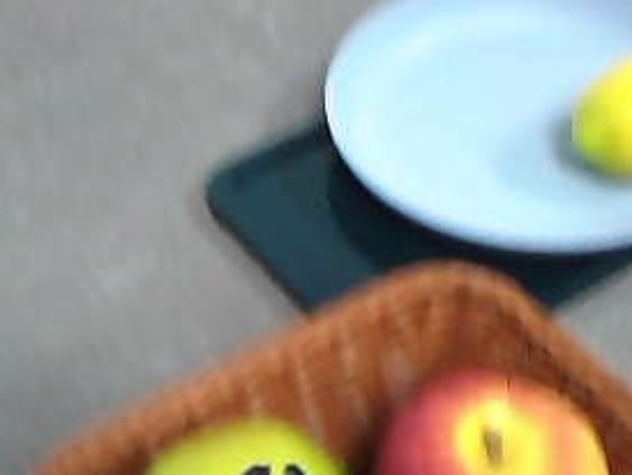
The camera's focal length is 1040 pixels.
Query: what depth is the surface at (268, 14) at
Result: 620 millimeters
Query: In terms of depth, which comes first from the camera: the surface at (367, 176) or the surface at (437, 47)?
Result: the surface at (367, 176)
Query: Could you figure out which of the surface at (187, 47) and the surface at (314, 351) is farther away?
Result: the surface at (187, 47)
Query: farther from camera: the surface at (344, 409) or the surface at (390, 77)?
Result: the surface at (390, 77)
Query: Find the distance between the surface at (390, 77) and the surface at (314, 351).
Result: 224 millimeters
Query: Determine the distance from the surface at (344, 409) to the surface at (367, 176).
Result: 133 millimeters
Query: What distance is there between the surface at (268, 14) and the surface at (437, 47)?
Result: 107 millimeters
